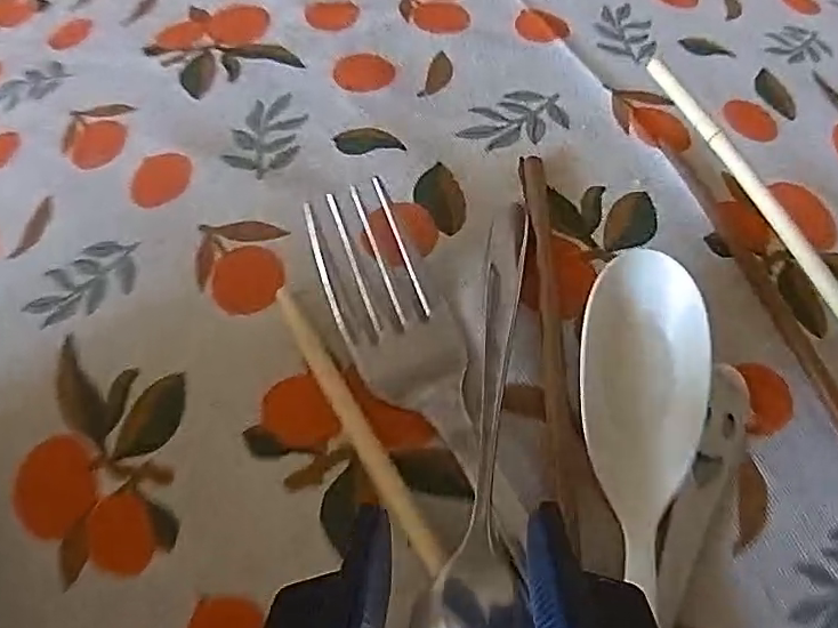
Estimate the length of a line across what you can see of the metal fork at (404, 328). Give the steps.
True span: about 2.8 cm
Edge pixels: (352, 357), (450, 305)
Apparent span = sqrt((450 - 352)^2 + (357 - 305)^2) = 111 px
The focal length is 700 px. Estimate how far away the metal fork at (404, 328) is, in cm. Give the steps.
Depth = focal length * true span / apparent span = 700 * 2.8 / 111 = 17.7 cm
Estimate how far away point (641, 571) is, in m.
0.146
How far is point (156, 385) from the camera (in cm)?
16.7
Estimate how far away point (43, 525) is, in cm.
14.7
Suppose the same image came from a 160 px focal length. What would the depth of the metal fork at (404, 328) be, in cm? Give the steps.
Depth = focal length * true span / apparent span = 160 * 2.8 / 111 = 4.0 cm
